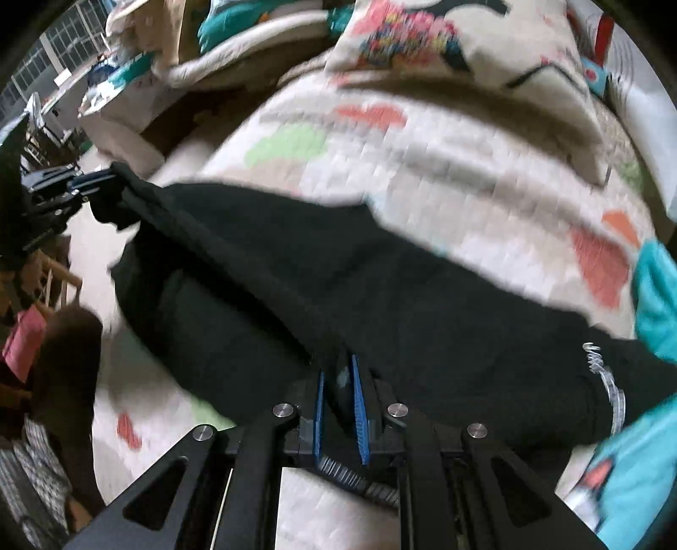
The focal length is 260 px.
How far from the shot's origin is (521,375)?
0.150 metres

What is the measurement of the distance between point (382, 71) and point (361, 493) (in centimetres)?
45.0

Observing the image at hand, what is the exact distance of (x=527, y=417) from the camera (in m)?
0.133

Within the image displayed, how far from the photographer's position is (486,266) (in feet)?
0.631

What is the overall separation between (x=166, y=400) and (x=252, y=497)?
0.652ft

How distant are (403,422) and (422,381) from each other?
0.098 meters

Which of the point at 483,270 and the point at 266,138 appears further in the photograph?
the point at 266,138

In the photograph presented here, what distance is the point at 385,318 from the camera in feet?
0.591

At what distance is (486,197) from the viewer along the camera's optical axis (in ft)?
0.683

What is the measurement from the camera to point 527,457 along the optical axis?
121 mm

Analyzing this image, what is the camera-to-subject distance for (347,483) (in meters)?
0.147

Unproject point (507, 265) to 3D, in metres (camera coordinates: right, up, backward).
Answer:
(0.149, 0.022, -0.189)

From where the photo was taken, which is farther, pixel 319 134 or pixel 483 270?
pixel 319 134

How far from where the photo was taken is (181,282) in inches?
7.81

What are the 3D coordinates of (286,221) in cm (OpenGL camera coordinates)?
(-4.0, 5.8, -20.9)

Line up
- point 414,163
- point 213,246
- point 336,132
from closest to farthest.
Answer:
point 213,246 → point 414,163 → point 336,132

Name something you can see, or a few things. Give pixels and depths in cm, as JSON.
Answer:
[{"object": "pants", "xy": [339, 271], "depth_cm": 19.3}]

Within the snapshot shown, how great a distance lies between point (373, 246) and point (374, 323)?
6.1cm
